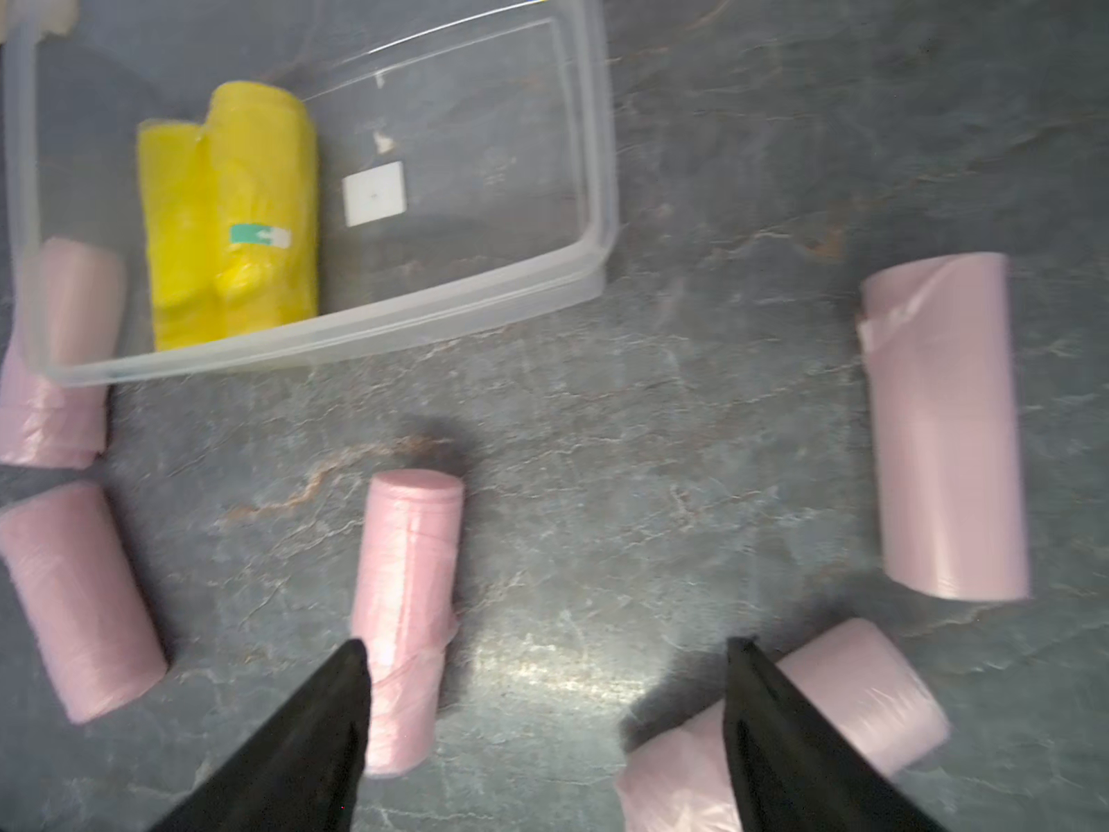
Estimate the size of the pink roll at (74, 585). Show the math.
Actual span ≈ 13.5 cm
Opposite edges: (37, 495), (123, 704)
Span in the image = sqrt((123 - 37)^2 + (704 - 495)^2) = 226 px
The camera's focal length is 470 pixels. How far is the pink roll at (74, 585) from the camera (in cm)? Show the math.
Distance from the camera = focal length * actual span / span in the image = 470 * 13.5 / 226 = 28.1 cm
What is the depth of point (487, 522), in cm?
26.7
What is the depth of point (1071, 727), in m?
0.203
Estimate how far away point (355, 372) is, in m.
0.289
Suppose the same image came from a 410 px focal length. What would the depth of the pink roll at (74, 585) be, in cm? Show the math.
Distance from the camera = focal length * actual span / span in the image = 410 * 13.5 / 226 = 24.5 cm
